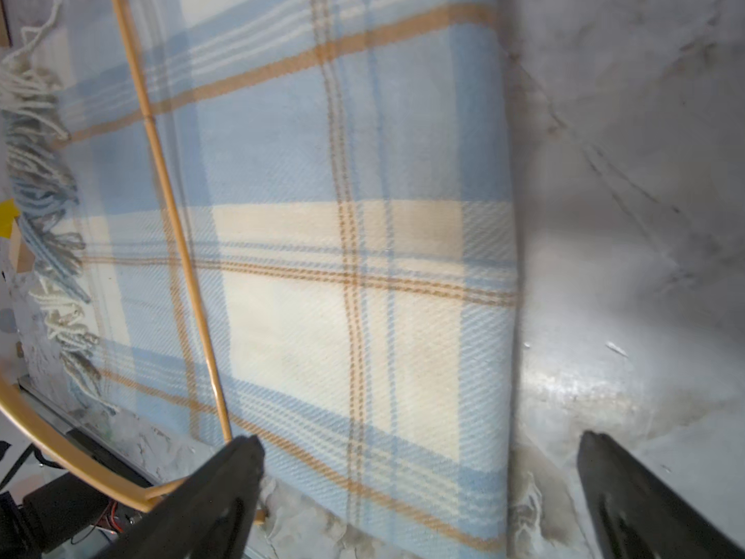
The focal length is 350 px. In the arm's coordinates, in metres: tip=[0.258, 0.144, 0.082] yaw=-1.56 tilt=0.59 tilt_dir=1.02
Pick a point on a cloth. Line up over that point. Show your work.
Cloth: at (322, 64)
Spot straight below the gripper: (493, 364)
Gap right in the picture ≈ -0.078 m
Gap up in the picture ≈ 0.117 m
Picture right, in the arm's axes = (cos(yaw), sin(yaw)) = (cos(-1.56), sin(-1.56)) = (0.011, -1.000)
Picture up, in the arm's axes = (-sin(yaw), cos(yaw)) = (1.000, 0.011)
Move = gap right · picture right + gap up · picture up = -0.078 · (0.011, -1.000) + 0.117 · (1.000, 0.011) = (0.116, 0.079) m
New position = tip + move = (0.258, 0.144) + (0.116, 0.079) = (0.374, 0.223) m
Distance to move = √(0.116² + 0.079²) = 0.140 m
Lined up already (within 0.02 m)? 0.140 ≥ 0.02, so no
